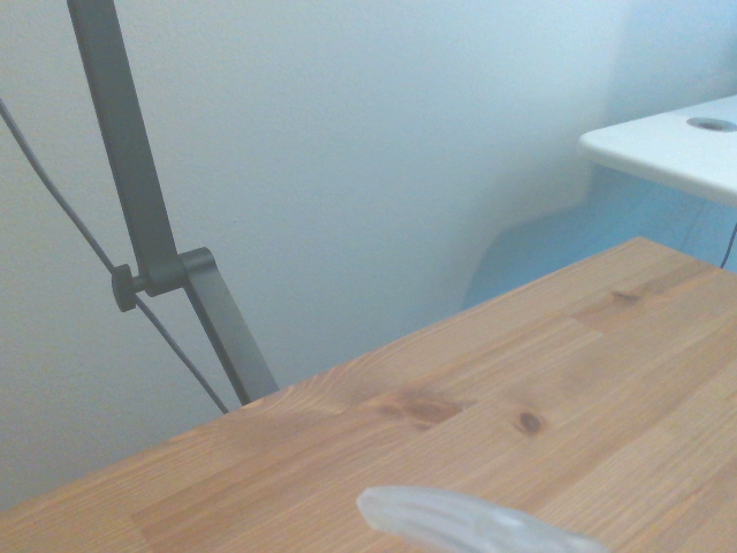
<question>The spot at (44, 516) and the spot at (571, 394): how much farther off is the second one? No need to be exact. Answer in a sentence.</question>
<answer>The spot at (571, 394) is farther from the camera than the spot at (44, 516) by 107 millimeters.</answer>
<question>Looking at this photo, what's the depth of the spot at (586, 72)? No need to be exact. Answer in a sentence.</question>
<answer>Seen from the camera, the spot at (586, 72) lies at a depth of 985 millimeters.</answer>
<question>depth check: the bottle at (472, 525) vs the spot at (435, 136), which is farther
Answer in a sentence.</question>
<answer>Of the bottle at (472, 525) and the spot at (435, 136), the one sitting further away is the spot at (435, 136).</answer>
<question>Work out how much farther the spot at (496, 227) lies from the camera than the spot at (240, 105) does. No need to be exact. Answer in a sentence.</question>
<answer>With the spot at (240, 105) set to zero depth, the spot at (496, 227) sits at 328 millimeters.</answer>
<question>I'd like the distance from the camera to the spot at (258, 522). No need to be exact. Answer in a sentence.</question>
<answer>From where the picture was taken, the spot at (258, 522) is about 358 millimeters away.</answer>
